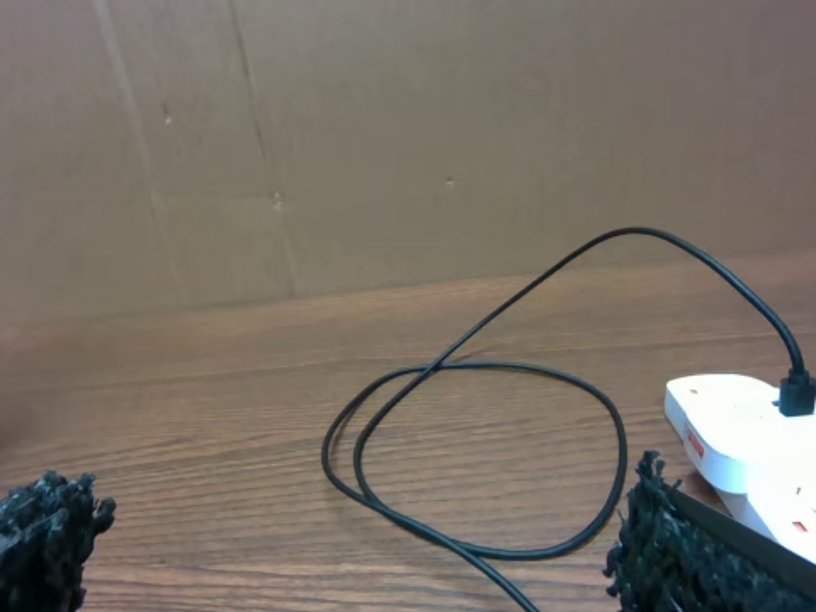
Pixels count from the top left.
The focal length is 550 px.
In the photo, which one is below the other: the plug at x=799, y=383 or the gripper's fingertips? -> the gripper's fingertips
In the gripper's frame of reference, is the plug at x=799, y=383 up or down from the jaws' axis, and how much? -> down: 0.073m
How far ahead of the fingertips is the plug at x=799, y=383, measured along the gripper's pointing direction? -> 0.154m
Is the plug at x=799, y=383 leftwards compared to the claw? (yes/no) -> no
